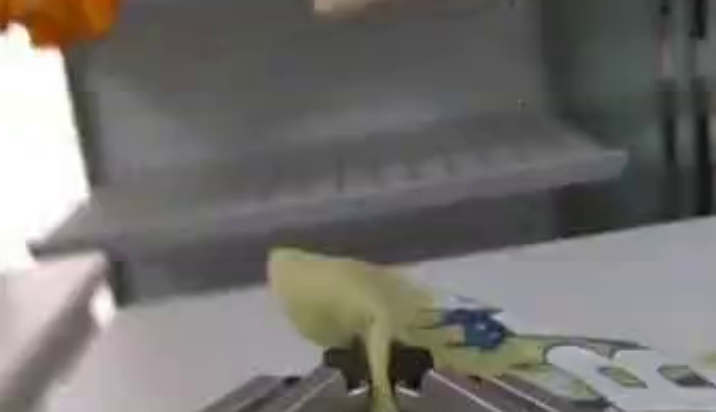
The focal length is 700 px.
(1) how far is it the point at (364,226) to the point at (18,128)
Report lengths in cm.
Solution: around 74.0 cm
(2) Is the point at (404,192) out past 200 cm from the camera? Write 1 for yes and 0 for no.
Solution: 0
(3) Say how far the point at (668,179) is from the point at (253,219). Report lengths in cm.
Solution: around 56.4 cm
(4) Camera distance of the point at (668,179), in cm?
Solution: around 92.9 cm
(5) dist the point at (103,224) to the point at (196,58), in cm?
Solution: around 42.1 cm
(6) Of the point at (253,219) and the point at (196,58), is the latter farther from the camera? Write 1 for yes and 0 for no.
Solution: 1
